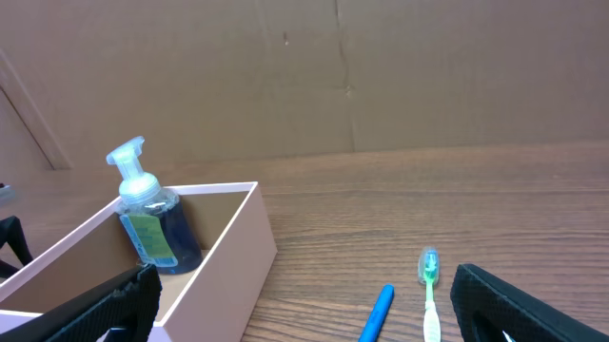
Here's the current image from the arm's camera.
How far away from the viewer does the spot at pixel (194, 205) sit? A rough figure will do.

391 mm

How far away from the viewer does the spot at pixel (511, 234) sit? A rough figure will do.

351 mm

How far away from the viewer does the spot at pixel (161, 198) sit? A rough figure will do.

361 mm

